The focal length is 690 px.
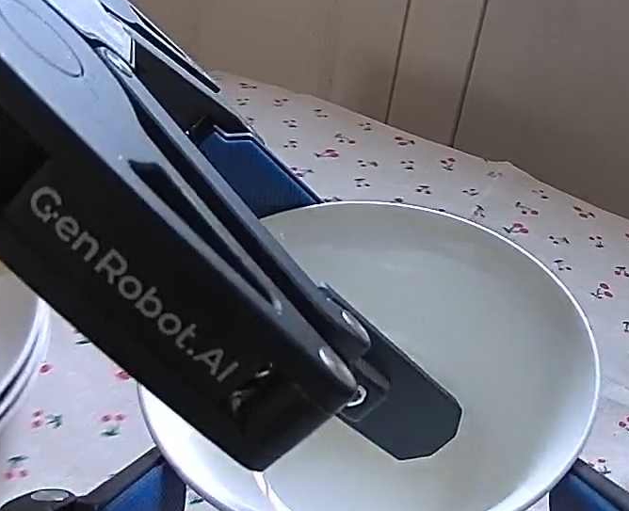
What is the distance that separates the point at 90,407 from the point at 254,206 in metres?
0.157

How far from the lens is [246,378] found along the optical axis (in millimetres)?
89

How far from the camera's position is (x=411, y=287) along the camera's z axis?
0.617 feet

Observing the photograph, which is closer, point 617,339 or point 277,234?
point 277,234

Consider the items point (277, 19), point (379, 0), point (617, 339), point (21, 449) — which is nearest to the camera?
point (21, 449)

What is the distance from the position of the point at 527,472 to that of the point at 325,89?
0.754m

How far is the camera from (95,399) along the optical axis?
30.0 centimetres

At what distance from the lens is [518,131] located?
2.436 feet

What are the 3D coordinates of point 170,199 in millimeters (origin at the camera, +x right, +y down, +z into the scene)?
(-19, -7, 91)

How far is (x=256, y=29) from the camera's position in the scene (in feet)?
2.800

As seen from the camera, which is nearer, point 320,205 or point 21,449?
point 320,205

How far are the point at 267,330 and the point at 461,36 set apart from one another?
2.306 feet

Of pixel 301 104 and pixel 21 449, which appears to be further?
pixel 301 104

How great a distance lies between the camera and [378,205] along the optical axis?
0.620ft

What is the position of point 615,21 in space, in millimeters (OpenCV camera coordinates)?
(296, -240, 630)

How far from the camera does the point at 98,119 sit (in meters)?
0.085

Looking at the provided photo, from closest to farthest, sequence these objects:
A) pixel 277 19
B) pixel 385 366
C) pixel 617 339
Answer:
pixel 385 366 → pixel 617 339 → pixel 277 19

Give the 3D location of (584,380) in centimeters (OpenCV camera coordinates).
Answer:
(5.9, 2.7, 14.3)

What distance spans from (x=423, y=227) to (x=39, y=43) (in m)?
0.122

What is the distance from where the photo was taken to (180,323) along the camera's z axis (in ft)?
0.279

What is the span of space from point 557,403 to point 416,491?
42mm

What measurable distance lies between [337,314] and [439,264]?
7.6cm

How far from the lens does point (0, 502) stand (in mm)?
249
